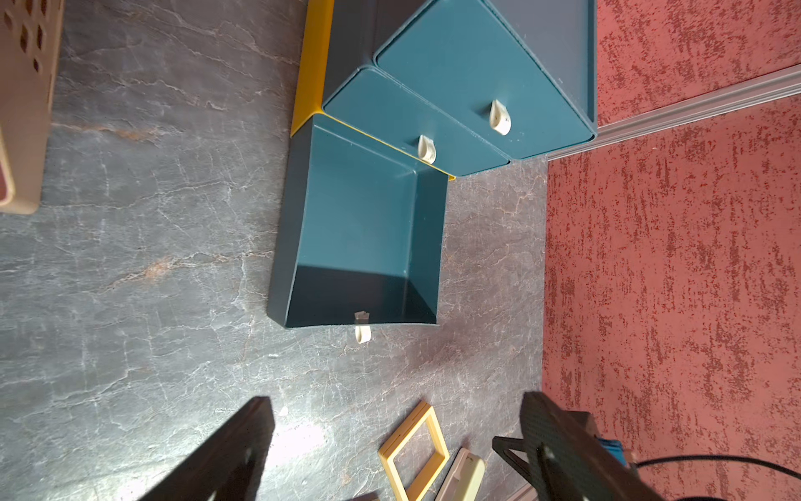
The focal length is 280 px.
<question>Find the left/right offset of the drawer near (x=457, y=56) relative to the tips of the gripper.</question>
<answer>Right: 36mm.</answer>
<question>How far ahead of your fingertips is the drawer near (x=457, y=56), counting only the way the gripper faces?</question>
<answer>About 135mm.</answer>
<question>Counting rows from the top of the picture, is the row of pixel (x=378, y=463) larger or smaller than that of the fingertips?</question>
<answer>Larger.</answer>
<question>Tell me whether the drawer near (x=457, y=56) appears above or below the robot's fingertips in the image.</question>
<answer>Above.</answer>
